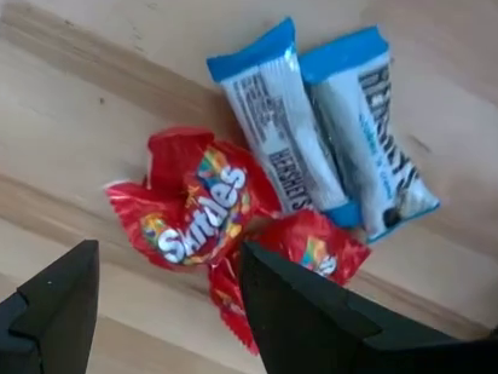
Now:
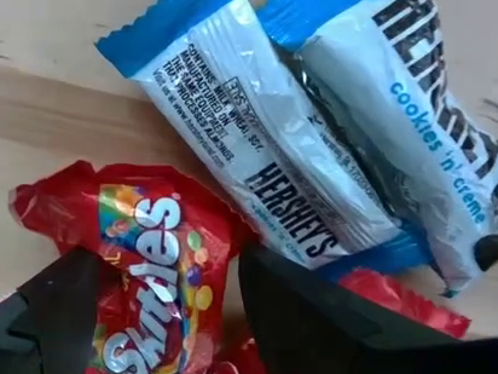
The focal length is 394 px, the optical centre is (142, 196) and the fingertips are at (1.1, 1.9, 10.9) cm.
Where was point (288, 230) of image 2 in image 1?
[285, 190]
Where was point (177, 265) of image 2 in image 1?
[230, 208]
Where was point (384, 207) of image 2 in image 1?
[342, 185]
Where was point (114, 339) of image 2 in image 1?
[168, 232]
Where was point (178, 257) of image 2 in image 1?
[233, 204]
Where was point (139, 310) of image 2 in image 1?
[191, 222]
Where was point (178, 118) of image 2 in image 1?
[241, 111]
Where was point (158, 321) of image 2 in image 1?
[203, 233]
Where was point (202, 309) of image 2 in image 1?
[232, 236]
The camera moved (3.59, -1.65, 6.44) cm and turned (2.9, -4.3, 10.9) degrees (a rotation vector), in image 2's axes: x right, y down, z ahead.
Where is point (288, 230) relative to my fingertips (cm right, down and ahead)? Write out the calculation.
In image 1: (285, 190)
Lens distortion: small
With the camera's turn undone = (285, 190) rotated by (-2.9, 4.3, -10.9) degrees = (317, 179)
Disparity in y = 179 - 230 = -51 px
Pixels from centre = 179 - 196 = -17 px
Depth = (focal length * move down - pixels from centre * move ahead) / disparity = (394 * (-1.65) - (-17) * 6.44) / (-51) = (-650.1 - (-109.48)) / (-51) = -540.62 / (-51) = 10.6 cm
Right of the camera = (x - centre x) * depth / focal length = (288 - 142) * 10.6 / 394 = 3.9 cm
Down from the camera = (y - centre y) * depth / focal length = (230 - 196) * 10.6 / 394 = 0.9 cm
Offset = (right, down, depth) - fingertips = (3.9, 0.9, 10.6) - (1.1, 1.9, 10.9) = (2.8, -1.0, -0.3) cm
Would closing now pinch that exact spot? maybe
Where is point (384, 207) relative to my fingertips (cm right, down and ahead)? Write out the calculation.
In image 1: (342, 185)
Lens distortion: small
With the camera's turn undone = (342, 185) rotated by (-2.9, 4.3, -10.9) degrees = (376, 163)
Disparity in y = 163 - 207 = -44 px
Pixels from centre = 163 - 196 = -33 px
Depth = (focal length * move down - pixels from centre * move ahead) / disparity = (394 * (-1.65) - (-33) * 6.44) / (-44) = (-650.1 - (-212.52)) / (-44) = -437.58 / (-44) = 9.9 cm
Right of the camera = (x - centre x) * depth / focal length = (384 - 142) * 9.9 / 394 = 6.1 cm
Down from the camera = (y - centre y) * depth / focal length = (207 - 196) * 9.9 / 394 = 0.3 cm
Offset = (right, down, depth) - fingertips = (6.1, 0.3, 9.9) - (1.1, 1.9, 10.9) = (5.0, -1.6, -1.0) cm
Would closing now pinch that exact spot? no
